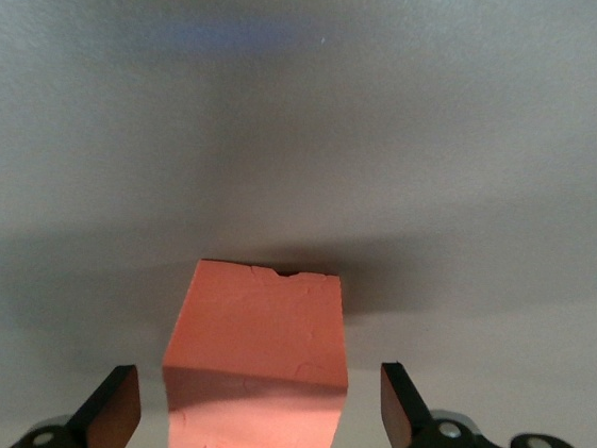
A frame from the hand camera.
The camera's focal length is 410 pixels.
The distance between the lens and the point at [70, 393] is 243 mm.
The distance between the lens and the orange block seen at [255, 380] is 138 mm.
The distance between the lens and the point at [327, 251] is 184 mm.
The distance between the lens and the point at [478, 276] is 187 mm.
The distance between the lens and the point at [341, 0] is 134 mm.
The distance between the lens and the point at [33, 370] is 234 mm.
